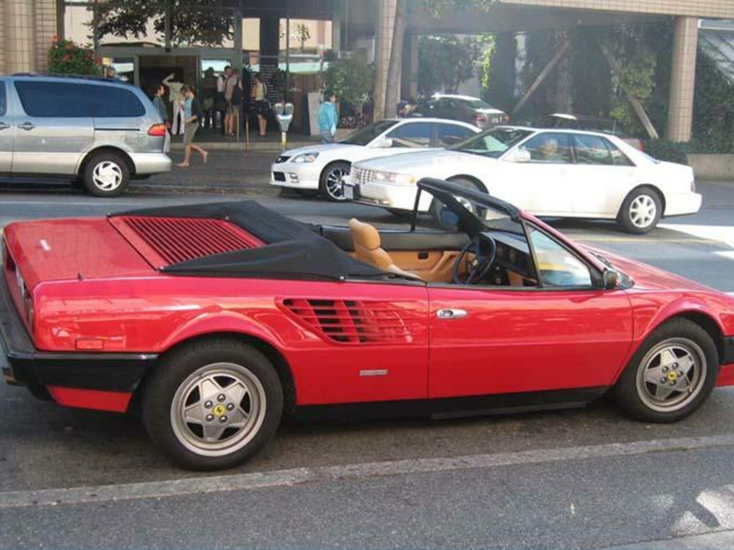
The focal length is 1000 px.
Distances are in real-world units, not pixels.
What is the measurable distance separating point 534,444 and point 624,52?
77.7ft

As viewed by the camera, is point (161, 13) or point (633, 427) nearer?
point (633, 427)

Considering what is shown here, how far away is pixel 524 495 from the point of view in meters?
4.81

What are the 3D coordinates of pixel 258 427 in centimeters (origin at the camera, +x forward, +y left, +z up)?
(489, 53, -75)

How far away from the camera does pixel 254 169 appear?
19988 mm

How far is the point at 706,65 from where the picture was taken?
26.8 metres

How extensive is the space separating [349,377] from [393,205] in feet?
26.9

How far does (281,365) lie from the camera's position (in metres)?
4.95

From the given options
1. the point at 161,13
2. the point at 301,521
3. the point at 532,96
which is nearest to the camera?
the point at 301,521

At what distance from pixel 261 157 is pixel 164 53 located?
182 inches

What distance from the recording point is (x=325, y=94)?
21312mm

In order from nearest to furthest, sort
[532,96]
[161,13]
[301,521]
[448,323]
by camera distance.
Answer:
[301,521], [448,323], [161,13], [532,96]

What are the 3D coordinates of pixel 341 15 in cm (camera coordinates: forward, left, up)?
(2742, 71, 713)

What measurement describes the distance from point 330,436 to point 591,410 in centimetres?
173

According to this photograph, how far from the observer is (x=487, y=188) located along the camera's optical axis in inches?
546

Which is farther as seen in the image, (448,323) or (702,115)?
(702,115)

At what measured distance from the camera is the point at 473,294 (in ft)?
17.5

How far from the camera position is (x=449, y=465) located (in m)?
5.13

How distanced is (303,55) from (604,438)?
2288cm

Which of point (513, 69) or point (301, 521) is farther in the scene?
point (513, 69)

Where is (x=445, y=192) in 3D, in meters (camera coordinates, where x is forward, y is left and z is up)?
(6.30, -0.50, 0.52)

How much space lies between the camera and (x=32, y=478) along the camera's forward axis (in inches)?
186

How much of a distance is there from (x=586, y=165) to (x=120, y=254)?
10373mm
